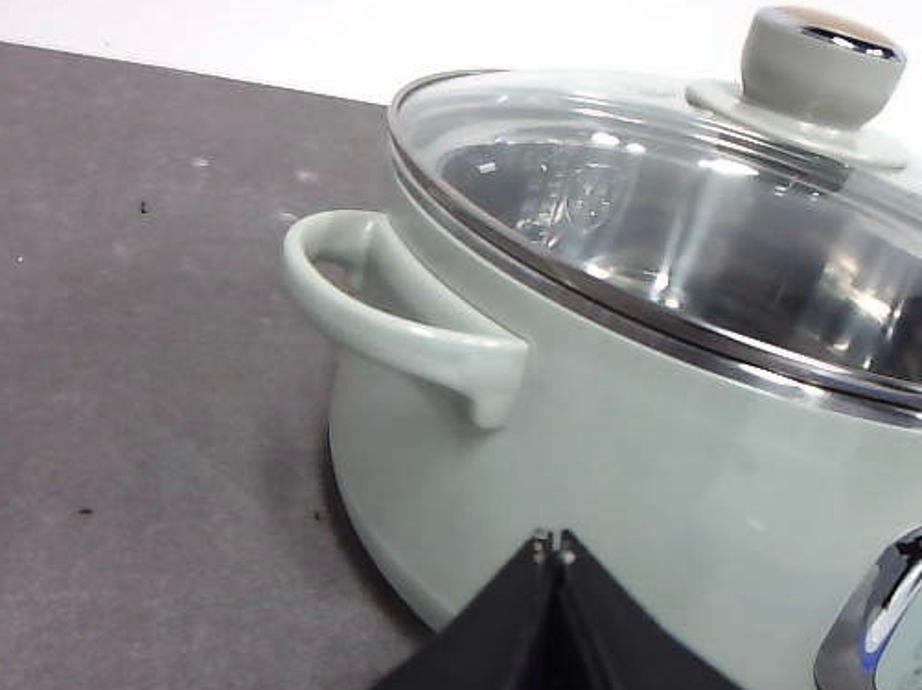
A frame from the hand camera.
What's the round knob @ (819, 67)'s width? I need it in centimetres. 4
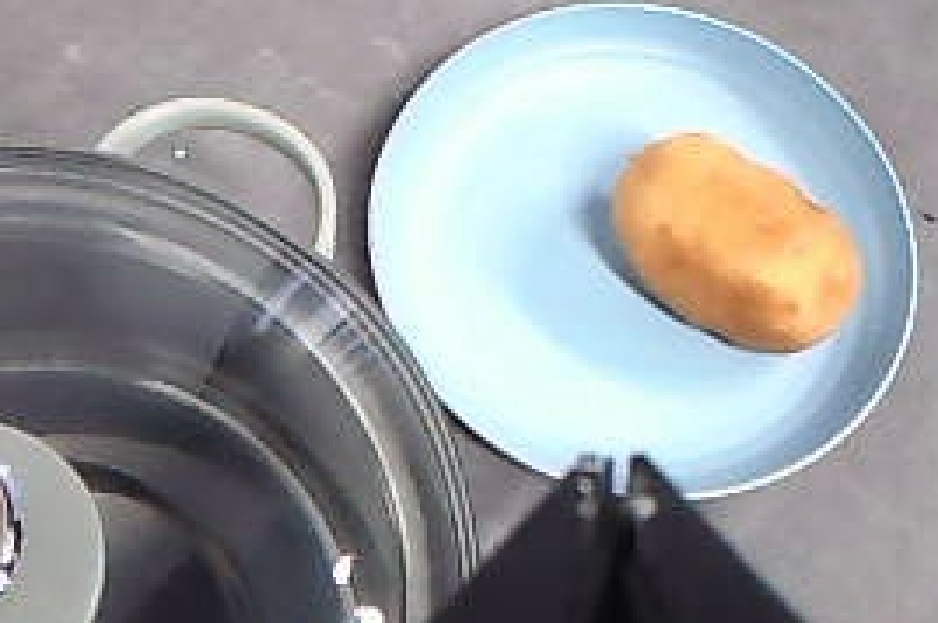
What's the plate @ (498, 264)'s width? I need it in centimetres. 20
